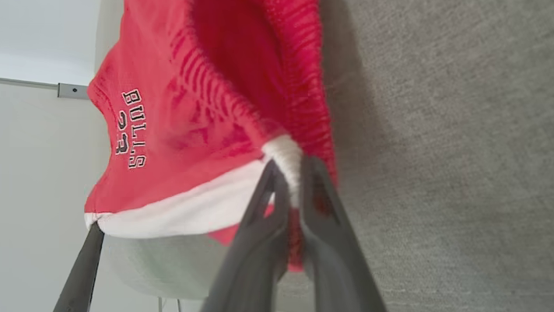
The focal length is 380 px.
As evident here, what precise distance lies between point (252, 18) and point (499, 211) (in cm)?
10.6

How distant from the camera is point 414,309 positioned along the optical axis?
11.9 centimetres

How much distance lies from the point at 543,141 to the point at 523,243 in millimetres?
25

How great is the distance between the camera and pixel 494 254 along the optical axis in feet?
0.304

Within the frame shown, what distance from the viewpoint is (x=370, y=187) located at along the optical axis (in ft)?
0.415

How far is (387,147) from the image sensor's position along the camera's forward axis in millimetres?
120

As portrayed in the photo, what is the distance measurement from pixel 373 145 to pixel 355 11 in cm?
4.7

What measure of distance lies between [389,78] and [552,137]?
0.050 meters

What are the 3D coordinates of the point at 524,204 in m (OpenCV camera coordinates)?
(0.059, 0.012, 0.086)

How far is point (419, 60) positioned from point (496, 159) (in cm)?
3.7

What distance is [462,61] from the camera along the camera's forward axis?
0.323ft

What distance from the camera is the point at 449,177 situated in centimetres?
10.3

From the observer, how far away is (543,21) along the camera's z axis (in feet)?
0.268

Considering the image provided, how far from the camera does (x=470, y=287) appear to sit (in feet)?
0.328

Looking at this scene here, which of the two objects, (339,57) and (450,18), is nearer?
(450,18)

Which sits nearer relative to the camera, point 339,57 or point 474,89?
point 474,89

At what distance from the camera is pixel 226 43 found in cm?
13.9

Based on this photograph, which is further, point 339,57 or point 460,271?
point 339,57

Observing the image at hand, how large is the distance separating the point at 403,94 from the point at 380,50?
17 millimetres

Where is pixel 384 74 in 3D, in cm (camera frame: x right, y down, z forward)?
(3.5, -2.6, 12.0)

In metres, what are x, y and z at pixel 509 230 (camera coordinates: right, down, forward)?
(0.057, 0.018, 0.089)
